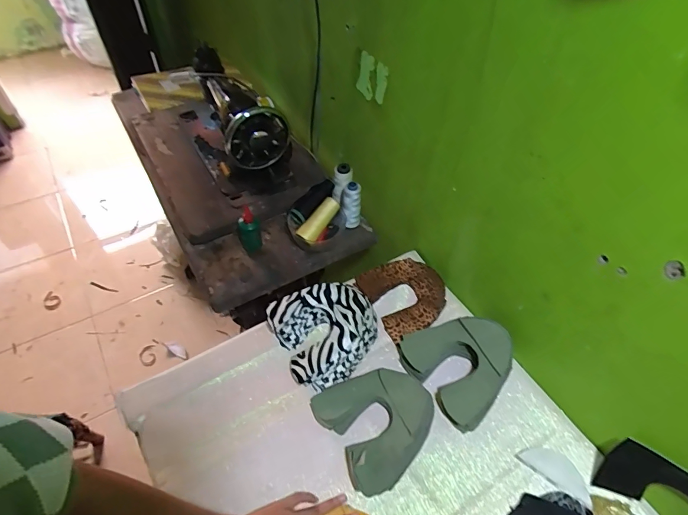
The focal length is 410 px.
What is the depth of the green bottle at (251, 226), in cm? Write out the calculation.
Opposite edges: (244, 206), (258, 251)
Physical size: about 9.9 cm
Size in the image = sqrt((258 - 244)^2 + (251 - 206)^2) = 47 px
Depth = focal length * physical size / size in the image = 410 * 9.9 / 47 = 86.4 cm
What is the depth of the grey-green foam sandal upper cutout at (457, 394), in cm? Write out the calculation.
Opposite edges: (404, 335), (480, 422)
Physical size: about 20.0 cm
Size in the image = sqrt((480 - 404)^2 + (422 - 335)^2) = 116 px
Depth = focal length * physical size / size in the image = 410 * 20.0 / 116 = 70.7 cm
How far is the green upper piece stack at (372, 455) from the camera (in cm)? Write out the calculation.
Opposite edges: (333, 386), (391, 489)
Physical size: about 18.9 cm
Size in the image = sqrt((391 - 333)^2 + (489 - 386)^2) = 118 px
Depth = focal length * physical size / size in the image = 410 * 18.9 / 118 = 65.7 cm
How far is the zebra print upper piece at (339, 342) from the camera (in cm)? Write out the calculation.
Opposite edges: (279, 344), (371, 302)
Physical size: about 18.0 cm
Size in the image = sqrt((371 - 279)^2 + (344 - 302)^2) = 101 px
Depth = focal length * physical size / size in the image = 410 * 18.0 / 101 = 73.1 cm
